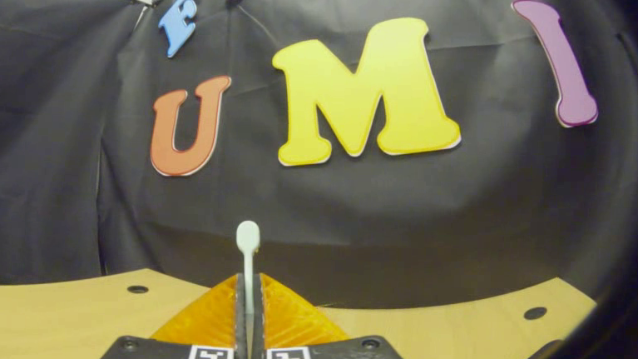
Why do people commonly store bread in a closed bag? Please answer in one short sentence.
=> A closed bag helps to keep the bread from drying out.
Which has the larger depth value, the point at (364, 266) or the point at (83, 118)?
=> the point at (83, 118)
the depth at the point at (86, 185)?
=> Around 79.3cm.
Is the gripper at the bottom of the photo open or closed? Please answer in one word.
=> Closed
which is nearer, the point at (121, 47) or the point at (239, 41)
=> The point at (239, 41) is closer to the camera.
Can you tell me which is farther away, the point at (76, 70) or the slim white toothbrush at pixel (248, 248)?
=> I think the point at (76, 70).
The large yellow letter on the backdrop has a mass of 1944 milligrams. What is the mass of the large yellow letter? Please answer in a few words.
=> 1944 milligrams
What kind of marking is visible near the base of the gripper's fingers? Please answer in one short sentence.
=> There are black-and-white square markers near the base of the fingers.
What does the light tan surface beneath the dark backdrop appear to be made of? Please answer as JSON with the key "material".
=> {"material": "wood"}
